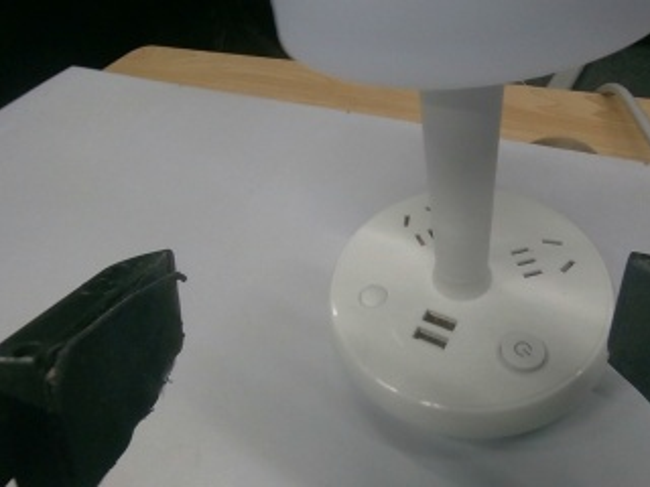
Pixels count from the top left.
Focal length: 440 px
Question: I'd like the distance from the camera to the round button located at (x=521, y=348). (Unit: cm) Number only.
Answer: 16.0

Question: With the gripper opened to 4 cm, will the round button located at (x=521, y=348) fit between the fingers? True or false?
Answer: true

